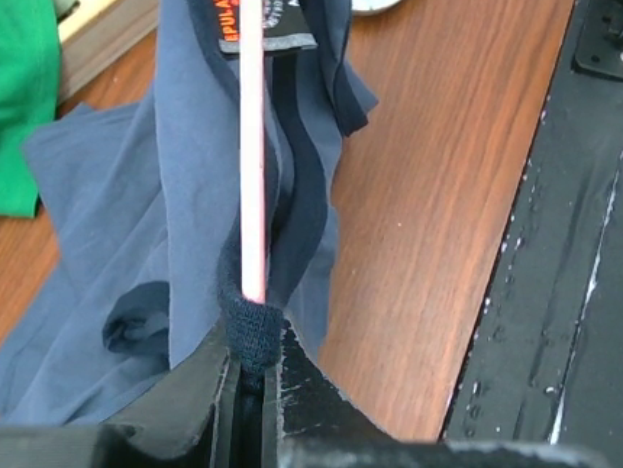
**Question:** Range to the point at <491, 347>?
A: 61.4 cm
B: 37.5 cm
**Answer:** B

**Question:** If you measured from the camera, would the point at <89, 357> or the point at <532, 61> be closer?
A: the point at <532, 61>
B: the point at <89, 357>
**Answer:** B

**Question:** Which one is more distant from the lens: the point at <567, 135> or the point at <254, 73>?
A: the point at <254, 73>
B: the point at <567, 135>
**Answer:** B

**Question:** Between the point at <89, 357> and the point at <254, 73>, how far is it?
A: 7.6 cm
B: 14.9 cm
C: 29.4 cm
D: 58.0 cm
**Answer:** C

**Question:** Find the depth of the point at <551, 274>.
A: 13.5 cm
B: 38.8 cm
C: 19.2 cm
D: 27.3 cm
**Answer:** B

**Question:** How far is the point at <331, 271> from me, looking through this camera?
A: 77.5 cm
B: 19.9 cm
C: 39.3 cm
**Answer:** C

**Question:** For the log: distance between the point at <567, 135> and the point at <331, 271>?
A: 20.6 cm
B: 10.8 cm
C: 3.0 cm
D: 5.7 cm
**Answer:** A

